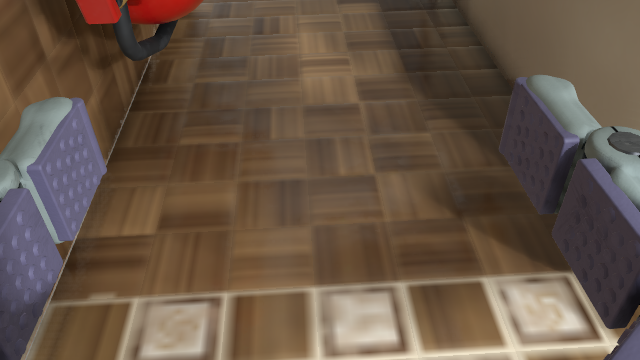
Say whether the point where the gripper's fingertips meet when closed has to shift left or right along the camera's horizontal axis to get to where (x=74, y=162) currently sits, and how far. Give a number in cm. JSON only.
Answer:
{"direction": "left", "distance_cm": 5.2}

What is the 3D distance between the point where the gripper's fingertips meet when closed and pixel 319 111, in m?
0.590

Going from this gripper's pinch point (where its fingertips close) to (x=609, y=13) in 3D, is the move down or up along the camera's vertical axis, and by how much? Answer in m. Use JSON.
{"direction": "up", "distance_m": 0.147}

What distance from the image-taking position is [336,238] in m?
0.537

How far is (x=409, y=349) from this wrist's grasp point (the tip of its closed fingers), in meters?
0.344

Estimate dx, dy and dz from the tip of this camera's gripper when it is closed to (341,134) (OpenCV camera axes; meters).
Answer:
(0.032, -0.043, 0.543)

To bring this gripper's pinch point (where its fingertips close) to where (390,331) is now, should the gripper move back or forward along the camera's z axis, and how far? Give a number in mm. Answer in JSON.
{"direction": "forward", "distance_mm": 311}

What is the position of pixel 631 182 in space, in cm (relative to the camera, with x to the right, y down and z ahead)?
(5.9, 0.0, 10.0)

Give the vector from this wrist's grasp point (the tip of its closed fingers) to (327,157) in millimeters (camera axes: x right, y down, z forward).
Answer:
(13, -12, 503)

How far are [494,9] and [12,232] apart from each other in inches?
32.65

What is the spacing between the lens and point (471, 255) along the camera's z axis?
20.32 inches

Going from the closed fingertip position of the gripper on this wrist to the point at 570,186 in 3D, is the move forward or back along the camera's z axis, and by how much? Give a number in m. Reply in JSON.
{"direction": "back", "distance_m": 0.028}

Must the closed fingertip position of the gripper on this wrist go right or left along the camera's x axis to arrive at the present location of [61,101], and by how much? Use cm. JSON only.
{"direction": "left", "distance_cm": 5.7}

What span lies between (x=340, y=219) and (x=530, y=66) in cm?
34.6

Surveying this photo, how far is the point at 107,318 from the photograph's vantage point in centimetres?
46.6

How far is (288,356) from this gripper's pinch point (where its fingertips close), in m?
0.336

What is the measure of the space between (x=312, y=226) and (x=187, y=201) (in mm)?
143

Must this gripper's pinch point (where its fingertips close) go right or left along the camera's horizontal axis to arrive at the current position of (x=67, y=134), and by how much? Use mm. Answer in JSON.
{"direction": "left", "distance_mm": 53}

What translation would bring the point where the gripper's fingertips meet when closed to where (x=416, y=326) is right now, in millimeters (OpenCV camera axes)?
(86, 140, 316)

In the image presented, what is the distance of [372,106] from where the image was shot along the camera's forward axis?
73.2cm
